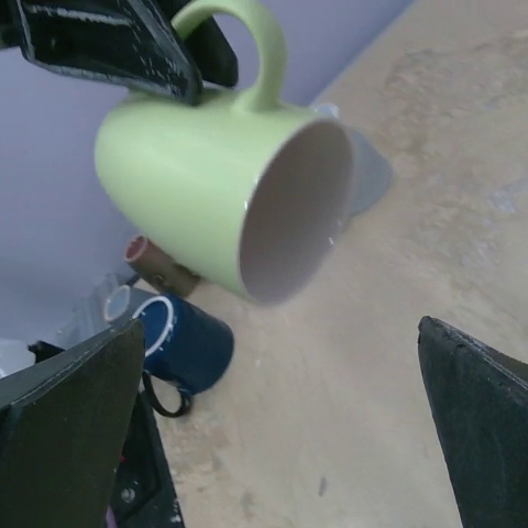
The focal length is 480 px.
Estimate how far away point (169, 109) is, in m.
0.19
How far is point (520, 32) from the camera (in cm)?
51.0
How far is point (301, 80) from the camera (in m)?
0.72
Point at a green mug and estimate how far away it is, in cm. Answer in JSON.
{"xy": [223, 171], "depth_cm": 16.3}
